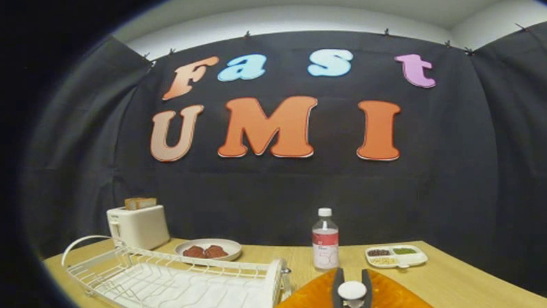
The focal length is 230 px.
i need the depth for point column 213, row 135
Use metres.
around 0.888 metres

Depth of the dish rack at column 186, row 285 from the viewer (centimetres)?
around 36.9 centimetres

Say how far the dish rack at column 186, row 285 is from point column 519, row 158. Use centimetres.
around 115.5 centimetres

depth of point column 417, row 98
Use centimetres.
around 76.2 centimetres

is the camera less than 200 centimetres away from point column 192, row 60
yes

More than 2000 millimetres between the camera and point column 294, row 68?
no

